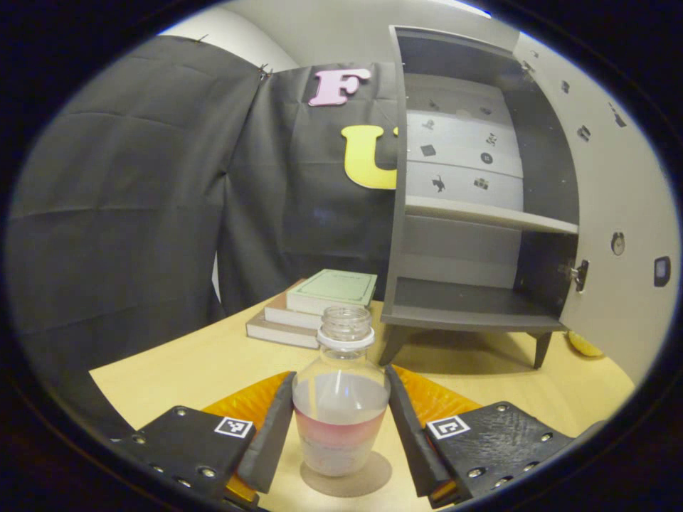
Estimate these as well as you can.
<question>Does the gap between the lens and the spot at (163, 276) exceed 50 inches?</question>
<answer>No</answer>
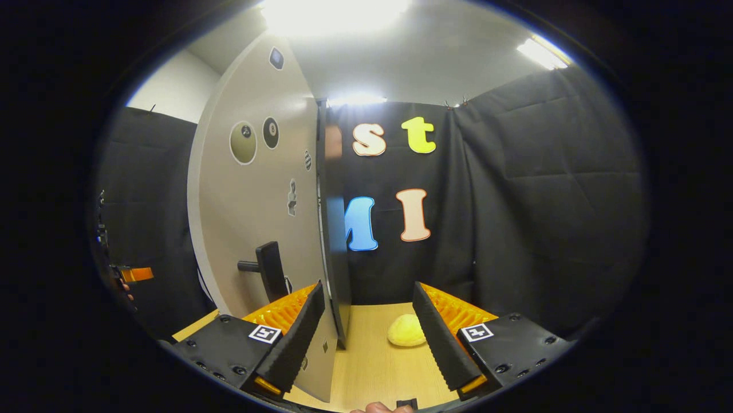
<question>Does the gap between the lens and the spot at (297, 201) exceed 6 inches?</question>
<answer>Yes</answer>
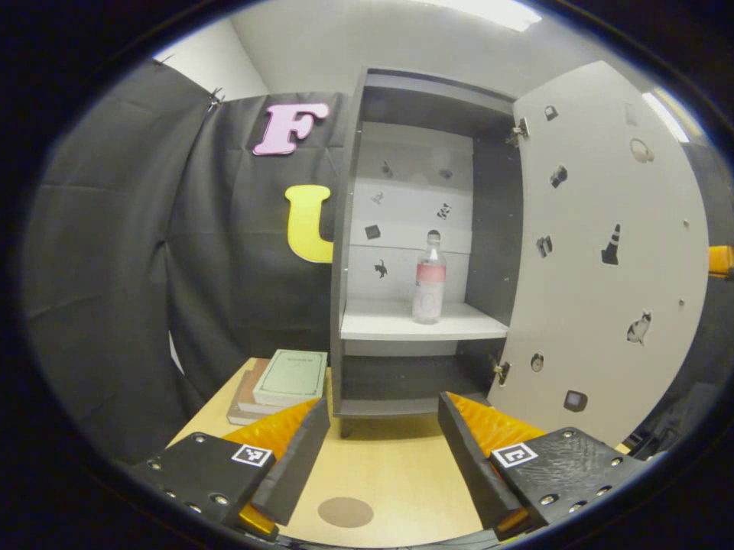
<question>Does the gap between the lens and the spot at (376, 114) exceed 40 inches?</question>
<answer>No</answer>
